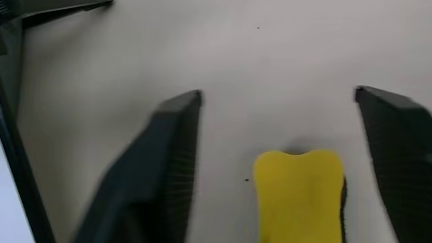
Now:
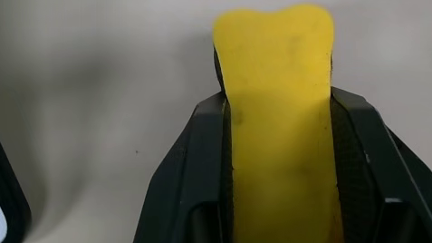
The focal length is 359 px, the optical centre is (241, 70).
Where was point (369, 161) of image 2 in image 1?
on the gripper
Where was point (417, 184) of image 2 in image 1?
on the gripper
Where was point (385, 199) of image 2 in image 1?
on the gripper
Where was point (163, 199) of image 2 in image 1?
on the gripper
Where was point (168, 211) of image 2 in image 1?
on the gripper
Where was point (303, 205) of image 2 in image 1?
out of view
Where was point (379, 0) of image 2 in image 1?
hidden
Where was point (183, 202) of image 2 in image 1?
on the gripper
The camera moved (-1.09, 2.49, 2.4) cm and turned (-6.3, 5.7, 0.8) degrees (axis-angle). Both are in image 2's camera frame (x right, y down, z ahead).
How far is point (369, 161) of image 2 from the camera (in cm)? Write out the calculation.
In image 1: it moves with the camera, so can't triangulate
Depth by eye: about 6.6 cm
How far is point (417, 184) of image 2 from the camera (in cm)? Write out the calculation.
In image 1: it moves with the camera, so can't triangulate
Depth by eye: about 6.4 cm
